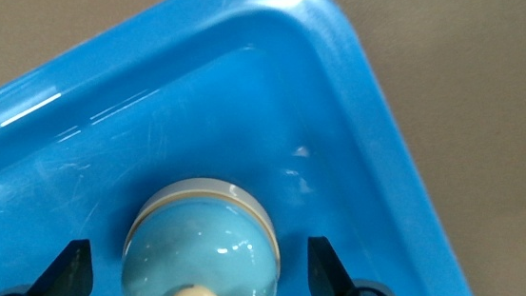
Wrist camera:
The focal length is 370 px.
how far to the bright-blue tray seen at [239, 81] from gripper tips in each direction 0.017 m to the right; 0.073 m up; 0.009 m back.
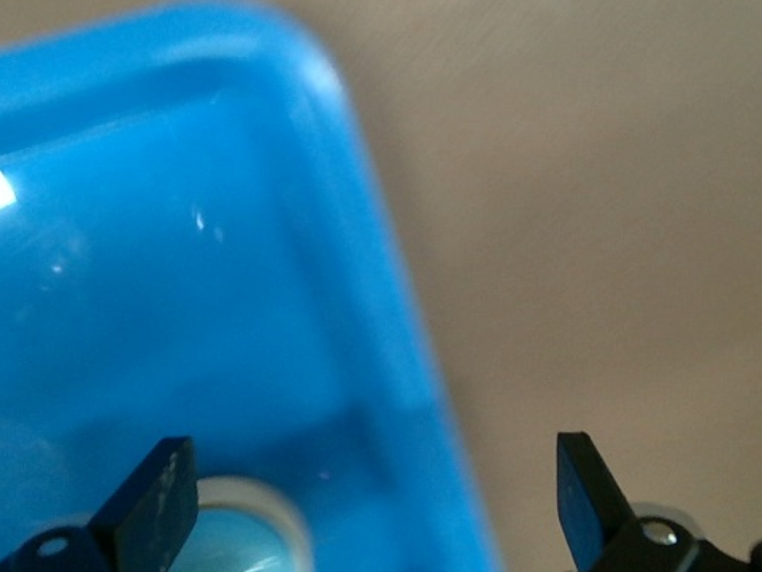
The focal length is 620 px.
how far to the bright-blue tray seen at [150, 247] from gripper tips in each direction 0.074 m to the left; 0.048 m up; 0.038 m forward.
